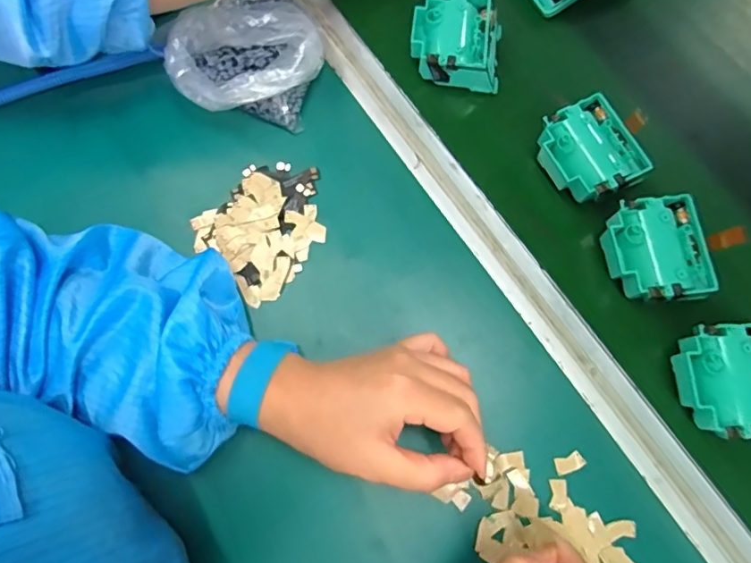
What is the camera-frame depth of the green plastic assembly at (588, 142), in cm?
42.1
